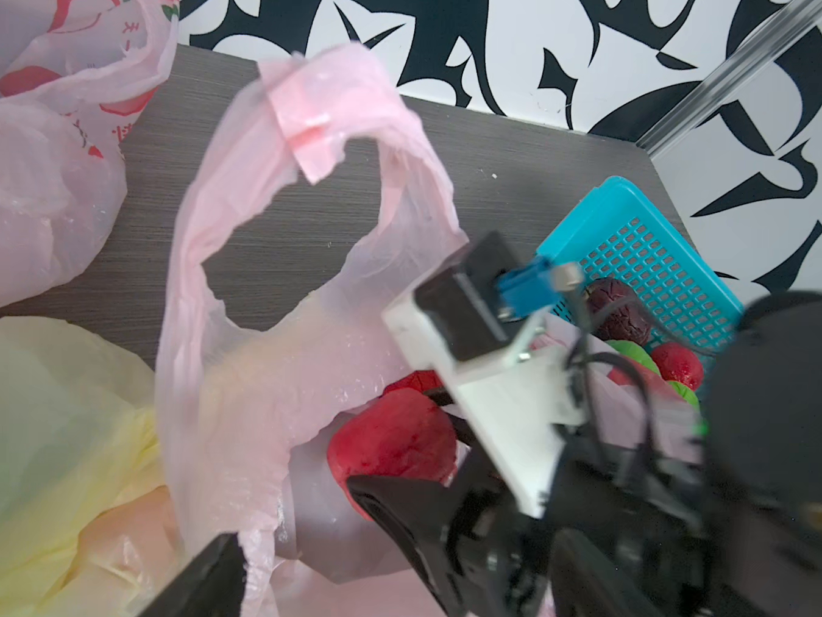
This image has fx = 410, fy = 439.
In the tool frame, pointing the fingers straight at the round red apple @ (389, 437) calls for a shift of 0.2 cm right and 5.9 cm down.
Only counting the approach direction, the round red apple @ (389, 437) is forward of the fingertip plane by 10.9 cm.
